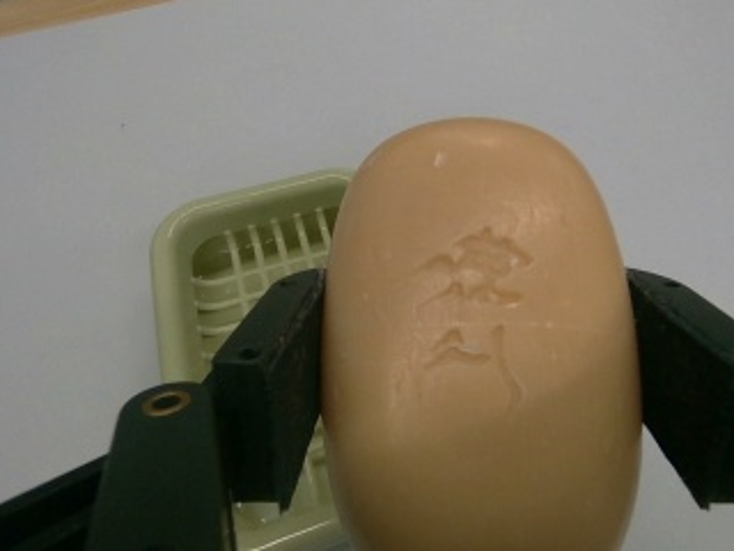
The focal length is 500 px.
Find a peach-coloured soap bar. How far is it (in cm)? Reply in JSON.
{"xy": [482, 416], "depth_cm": 7.2}
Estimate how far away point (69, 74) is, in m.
0.25
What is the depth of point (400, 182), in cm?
8.7
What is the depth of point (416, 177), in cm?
8.6
